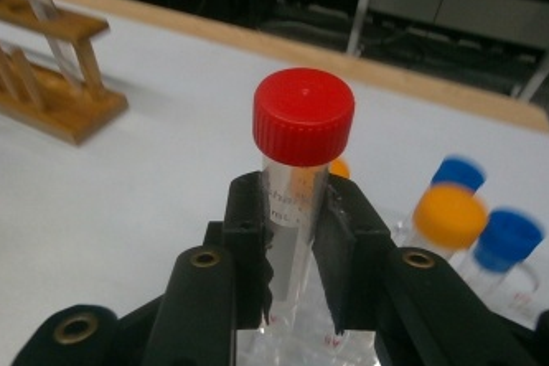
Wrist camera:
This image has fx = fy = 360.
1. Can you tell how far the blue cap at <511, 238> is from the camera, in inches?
Maybe 4.5 inches.
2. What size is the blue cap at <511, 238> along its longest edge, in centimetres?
Around 2.2 centimetres long.
